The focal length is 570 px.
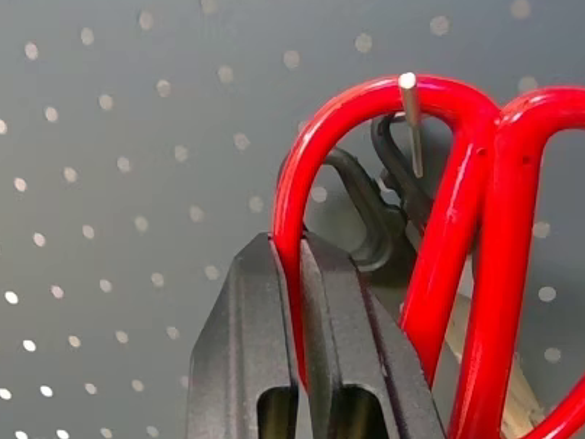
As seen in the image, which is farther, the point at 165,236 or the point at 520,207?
the point at 165,236

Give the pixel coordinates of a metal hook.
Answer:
[413,122]

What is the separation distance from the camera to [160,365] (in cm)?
27.4

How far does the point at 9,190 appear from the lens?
26.7 cm

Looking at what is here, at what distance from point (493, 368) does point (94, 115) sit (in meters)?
0.20

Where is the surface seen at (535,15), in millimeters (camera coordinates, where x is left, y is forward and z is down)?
(-82, 198, -69)

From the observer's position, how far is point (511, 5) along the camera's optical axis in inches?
7.82

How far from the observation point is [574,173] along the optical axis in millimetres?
209

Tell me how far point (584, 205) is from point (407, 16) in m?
0.09

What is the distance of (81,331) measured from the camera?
0.28 m

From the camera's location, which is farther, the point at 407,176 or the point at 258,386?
the point at 407,176

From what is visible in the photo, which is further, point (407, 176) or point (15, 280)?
point (15, 280)

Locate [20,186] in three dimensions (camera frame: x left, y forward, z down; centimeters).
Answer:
(12.8, 26.5, -1.6)

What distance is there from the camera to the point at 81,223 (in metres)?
0.26

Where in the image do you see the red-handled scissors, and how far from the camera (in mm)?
[500, 252], 104 mm

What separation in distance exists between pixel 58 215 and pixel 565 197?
8.51 inches

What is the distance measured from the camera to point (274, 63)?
8.75 inches

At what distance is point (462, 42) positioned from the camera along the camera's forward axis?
205 millimetres

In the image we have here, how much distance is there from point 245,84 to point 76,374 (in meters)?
0.17
